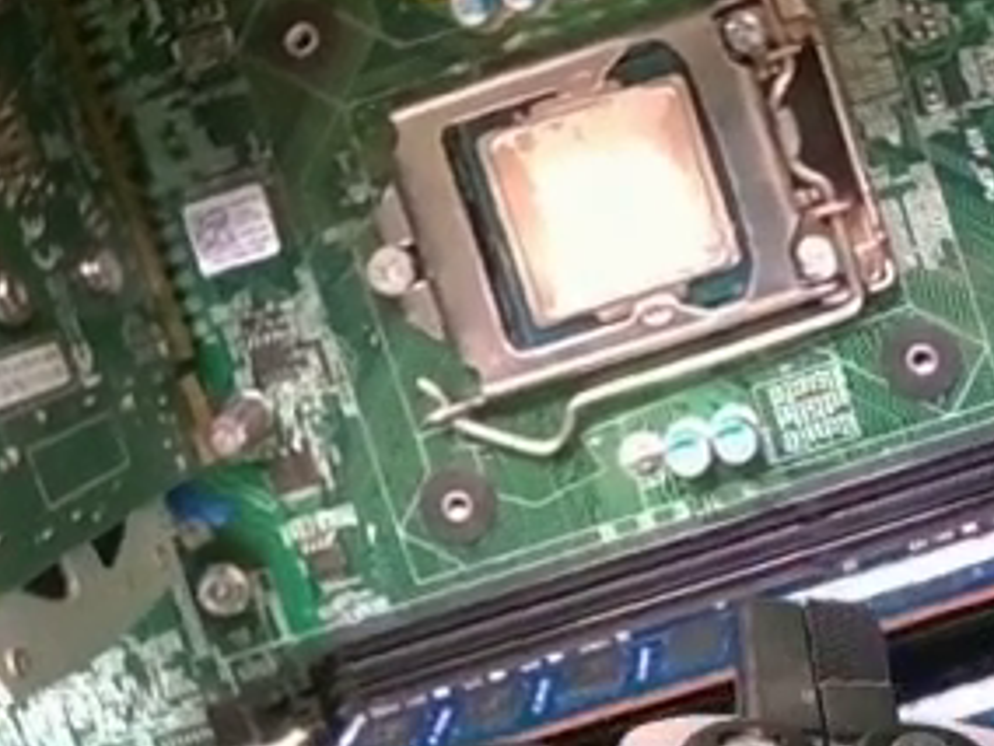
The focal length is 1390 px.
(1) How wide is the processor socket located at <645, 197>, so I know how far to open the claw? (in mm) Return JSON.
Solution: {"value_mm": 50}
(2) What's the physical length of the processor socket located at <645, 197>? (in mm) Return JSON.
Solution: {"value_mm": 74}
(3) What distance separates the processor socket located at <645, 197> from the camera? (in mm) Return JSON.
Solution: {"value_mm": 206}
